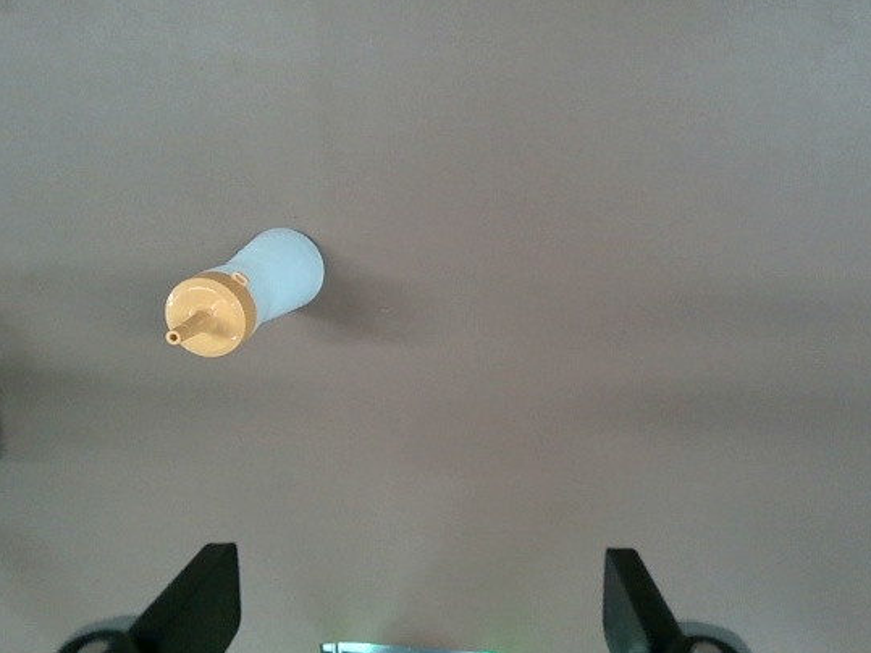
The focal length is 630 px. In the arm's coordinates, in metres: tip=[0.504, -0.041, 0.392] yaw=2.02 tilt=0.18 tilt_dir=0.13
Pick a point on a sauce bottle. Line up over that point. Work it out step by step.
Sauce bottle: at (256, 298)
Going straight down, the gripper lands at: (476, 275)
Offset right in the picture: about -0.142 m
Offset up in the picture: about 0.011 m (measured in the arm's xy plane; from this camera angle, the point appears below the landing spot)
Picture right, in the arm's axes = (cos(yaw), sin(yaw)) = (cos(2.02), sin(2.02)) = (-0.434, 0.901)
Picture up, in the arm's axes = (-sin(yaw), cos(yaw)) = (-0.901, -0.434)
Move = offset right * picture right + offset up * picture up = -0.142 * (-0.434, 0.901) + 0.011 * (-0.901, -0.434) = (0.052, -0.133) m
New position = tip + move = (0.504, -0.041) + (0.052, -0.133) = (0.556, -0.174) m
Length of the move = sqrt(0.052^2 + (-0.133)^2) = 0.143 m
Lined up before the move (within 0.02 m)? 0.143 >= 0.02, so no
